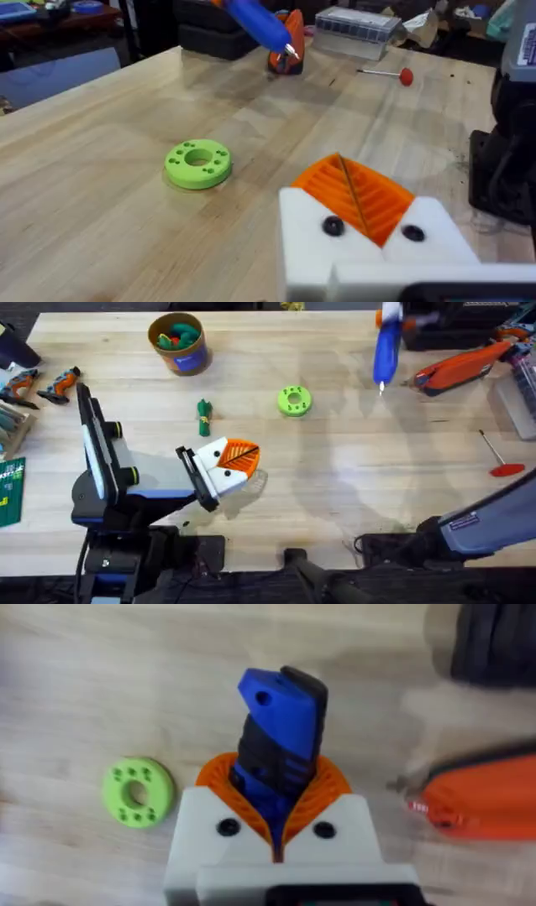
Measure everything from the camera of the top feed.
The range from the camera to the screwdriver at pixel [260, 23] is 44.0 centimeters.
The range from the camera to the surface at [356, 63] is 77.0 centimeters.
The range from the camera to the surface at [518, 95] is 33.1 centimeters.
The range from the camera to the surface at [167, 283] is 29.7 centimeters.
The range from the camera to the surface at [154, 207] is 37.0 centimeters.
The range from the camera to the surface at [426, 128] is 54.6 centimeters.
